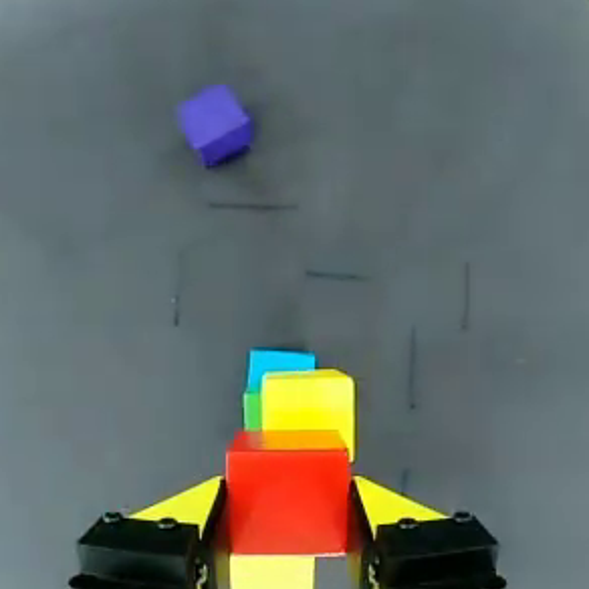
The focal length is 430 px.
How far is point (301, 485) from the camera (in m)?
0.097
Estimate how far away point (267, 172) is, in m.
0.229
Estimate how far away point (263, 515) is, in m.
0.097
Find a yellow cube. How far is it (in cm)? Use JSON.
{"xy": [309, 402], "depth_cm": 13.8}
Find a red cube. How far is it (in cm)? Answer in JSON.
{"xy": [289, 489], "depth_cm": 9.7}
